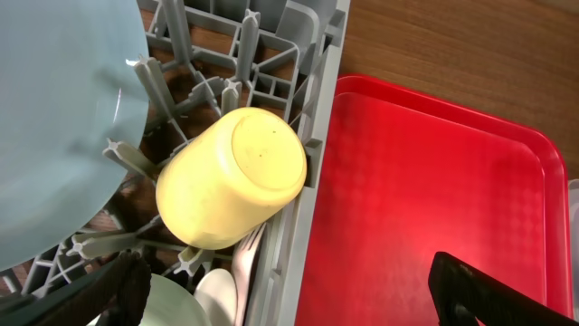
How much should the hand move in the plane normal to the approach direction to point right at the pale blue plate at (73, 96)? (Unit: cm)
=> Move 13.4 centimeters to the left and 3.1 centimeters up.
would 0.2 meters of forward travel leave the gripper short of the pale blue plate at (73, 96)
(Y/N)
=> N
